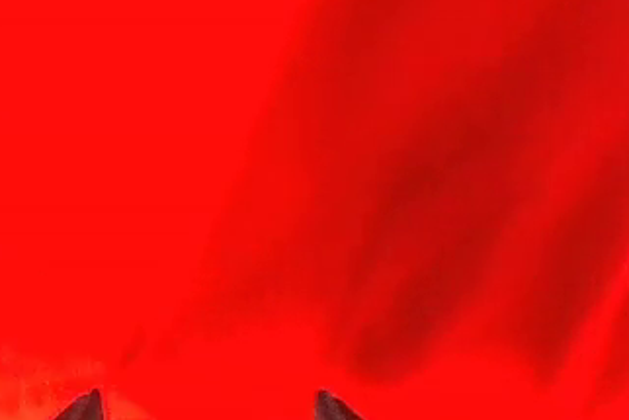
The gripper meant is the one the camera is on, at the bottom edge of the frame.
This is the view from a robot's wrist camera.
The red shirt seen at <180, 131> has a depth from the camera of 5.3 inches.
